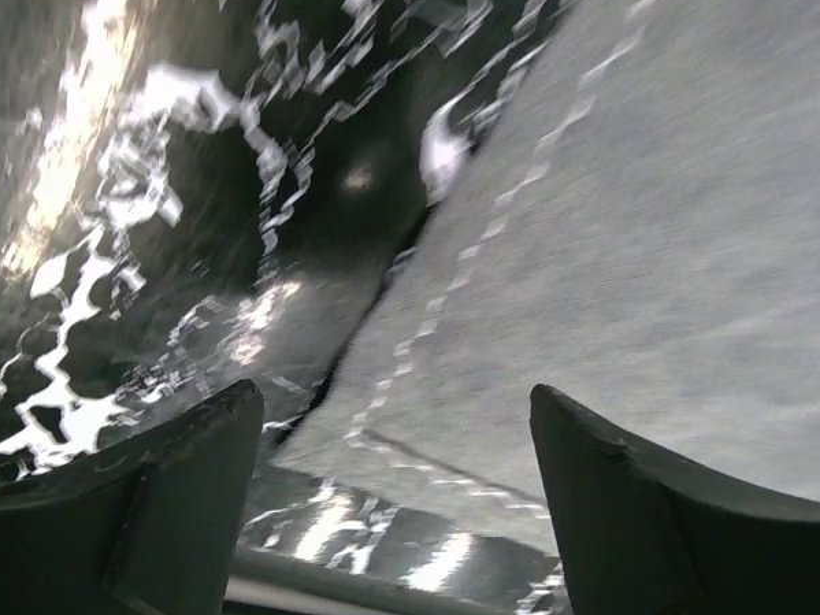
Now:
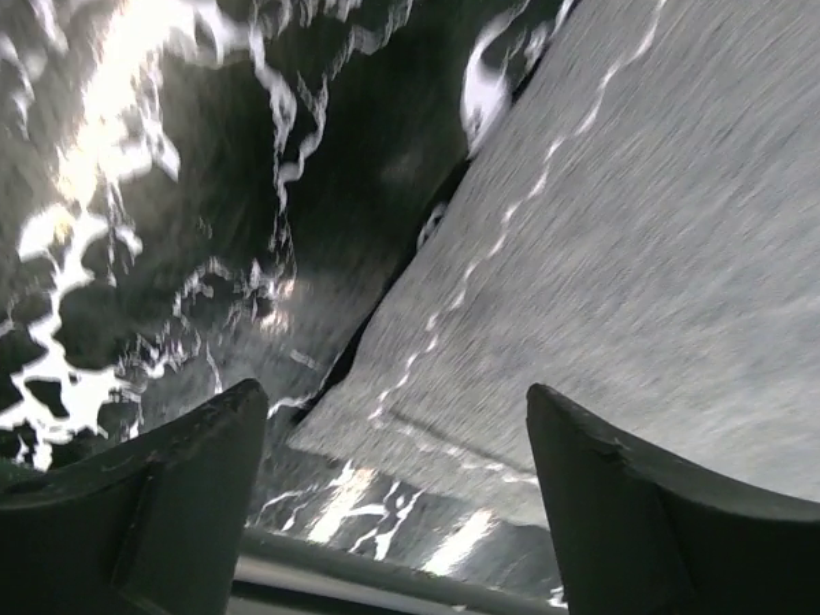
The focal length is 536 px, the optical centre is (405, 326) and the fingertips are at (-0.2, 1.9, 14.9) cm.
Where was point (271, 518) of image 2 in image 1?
[255, 535]
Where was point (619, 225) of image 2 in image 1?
[565, 262]
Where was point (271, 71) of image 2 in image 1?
[263, 134]
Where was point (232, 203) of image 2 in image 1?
[225, 246]
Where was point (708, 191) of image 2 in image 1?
[641, 233]
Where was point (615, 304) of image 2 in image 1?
[565, 332]
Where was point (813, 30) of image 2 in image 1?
[728, 97]
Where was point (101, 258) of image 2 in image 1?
[106, 295]
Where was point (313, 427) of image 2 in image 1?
[295, 447]
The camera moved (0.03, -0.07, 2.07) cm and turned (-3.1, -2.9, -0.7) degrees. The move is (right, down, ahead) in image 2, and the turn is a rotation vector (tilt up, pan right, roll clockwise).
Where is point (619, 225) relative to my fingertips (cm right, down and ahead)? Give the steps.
Same point in image 1: (565, 262)
Lens distortion: small
Without the rotation = (565, 262) rotated by (3.1, 2.9, 0.7) degrees = (597, 233)
Shift in x = 597 − 619 = -22 px
Pixels from centre = 597 − 405 = 192 px
Depth = (focal length × move right − pixels from centre × move ahead) / shift = (536 × 0.03 − 192 × 2.07) / (-22) = (16.08 − 397.44) / (-22) = -381.36 / (-22) = 17.3 cm
Right of the camera = (x − centre x) × depth / focal length = (619 − 405) × 17.3 / 536 = 6.9 cm
Down from the camera = (y − centre y) × depth / focal length = (225 − 326) × 17.3 / 536 = -3.3 cm
From the fingertips = (right, down, depth) − fingertips = (6.9, -3.3, 17.3) − (-0.2, 1.9, 14.9) = (7.1, -5.2, 2.4) cm
Is that point where the fingertips would close? no
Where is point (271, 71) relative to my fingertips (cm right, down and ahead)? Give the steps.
Same point in image 1: (263, 134)
Lens distortion: small
Without the rotation = (263, 134) rotated by (3.1, 2.9, 0.7) degrees = (292, 102)
Shift in y = 102 − 71 = 31 px
Pixels from centre = 102 − 326 = -224 px
Depth = (focal length × move down − pixels from centre × move ahead) / shift = (536 × (-0.07) − (-224) × 2.07) / 31 = (-37.52 − (-463.68)) / 31 = 426.16 / 31 = 13.7 cm
Right of the camera = (x − centre x) × depth / focal length = (271 − 405) × 13.7 / 536 = -3.4 cm
Down from the camera = (y − centre y) × depth / focal length = (71 − 326) × 13.7 / 536 = -6.5 cm
From the fingertips = (right, down, depth) − fingertips = (-3.4, -6.5, 13.7) − (-0.2, 1.9, 14.9) = (-3.2, -8.4, -1.2) cm
Is that point where the fingertips would close? no
